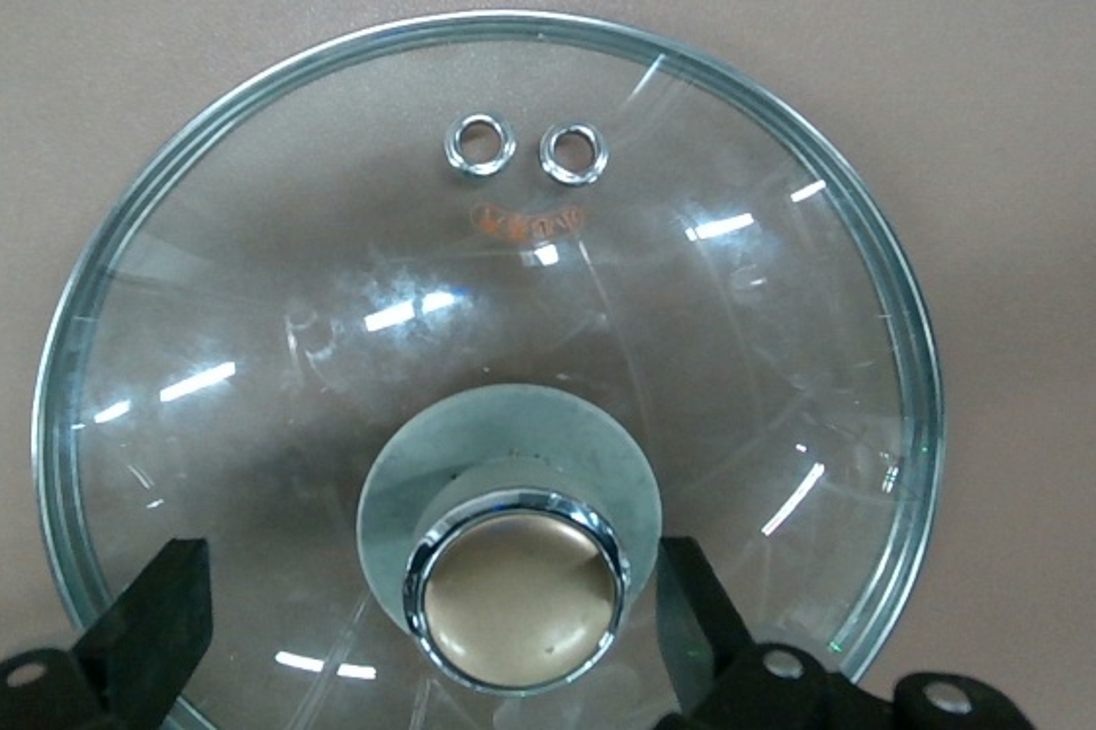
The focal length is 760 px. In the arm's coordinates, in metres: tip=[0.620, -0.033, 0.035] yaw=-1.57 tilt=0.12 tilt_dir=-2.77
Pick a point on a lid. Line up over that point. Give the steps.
Lid: pixel (441, 210)
Where the gripper would land: (436, 555)
Offset right in the picture ≈ 0.003 m
Offset up in the picture ≈ 0.070 m
Picture right, in the arm's axes = (cos(yaw), sin(yaw)) = (cos(-1.57), sin(-1.57)) = (0.001, -1.000)
Picture up, in the arm's axes = (-sin(yaw), cos(yaw)) = (1.000, 0.001)
Move = offset right * picture right + offset up * picture up = 0.003 * (0.001, -1.000) + 0.070 * (1.000, 0.001) = (0.070, -0.003) m
Goal = tip + move = (0.620, -0.033) + (0.070, -0.003) = (0.690, -0.036) m
Distance to move = sqrt(0.070^2 + (-0.003)^2) = 0.070 m
Lined up before the move (within 0.02 m)? 0.070 >= 0.02, so no
